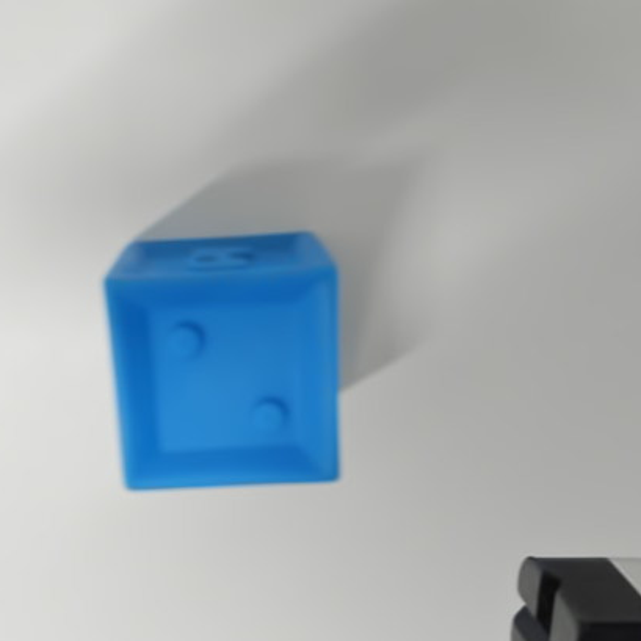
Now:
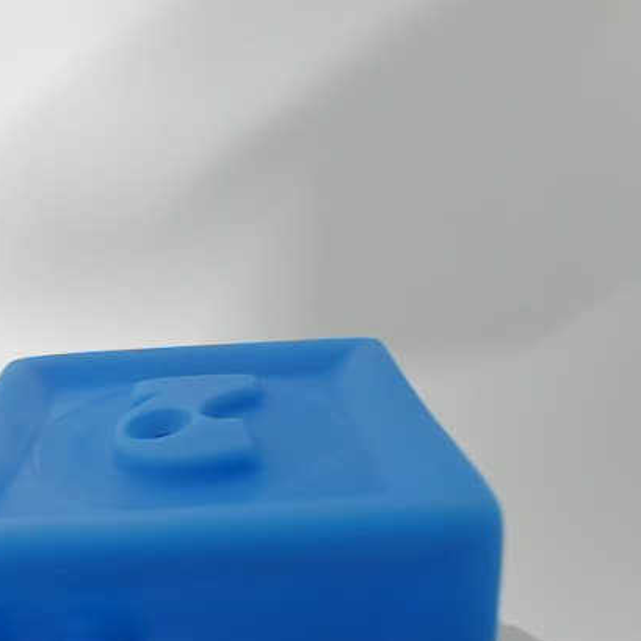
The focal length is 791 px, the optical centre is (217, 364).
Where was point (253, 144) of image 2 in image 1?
[245, 126]
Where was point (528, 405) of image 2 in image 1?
[473, 339]
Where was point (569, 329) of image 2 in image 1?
[505, 276]
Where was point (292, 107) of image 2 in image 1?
[276, 95]
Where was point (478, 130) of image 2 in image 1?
[427, 113]
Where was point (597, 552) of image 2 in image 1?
[533, 463]
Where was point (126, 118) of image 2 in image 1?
[142, 105]
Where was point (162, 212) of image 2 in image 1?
[171, 182]
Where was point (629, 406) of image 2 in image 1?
[555, 340]
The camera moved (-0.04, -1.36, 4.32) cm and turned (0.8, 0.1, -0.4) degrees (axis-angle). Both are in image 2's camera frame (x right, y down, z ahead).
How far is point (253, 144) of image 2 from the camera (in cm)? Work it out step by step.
Same point in image 1: (245, 126)
Lens distortion: small
Corrected for the turn = (245, 126) rotated by (-0.8, -0.1, 0.4) degrees = (245, 138)
Shift in x = 245 - 253 = -8 px, too small to triangulate
Depth ≈ 18.0 cm
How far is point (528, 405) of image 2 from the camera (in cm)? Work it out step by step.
Same point in image 1: (473, 339)
Lens distortion: small
Corrected for the turn = (473, 339) rotated by (-0.8, -0.1, 0.4) degrees = (472, 352)
Shift in x = 472 - 528 = -56 px
Pixels from centre = 472 - 217 = 255 px
Depth = (focal length * move right - pixels from centre * move ahead) / shift = (791 * (-0.04) - 255 * 4.32) / (-56) = (-31.64 - 1101.6) / (-56) = -1133.24 / (-56) = 20.2 cm
